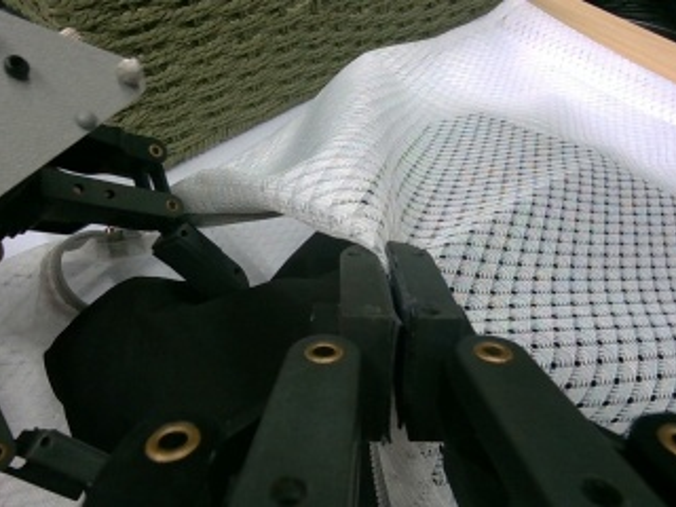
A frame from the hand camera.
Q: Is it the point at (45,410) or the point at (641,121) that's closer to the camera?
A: point at (45,410)
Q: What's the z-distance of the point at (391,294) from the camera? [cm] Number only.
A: 9.7
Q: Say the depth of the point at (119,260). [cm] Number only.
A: 25.1
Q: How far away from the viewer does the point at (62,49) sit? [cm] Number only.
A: 9.3
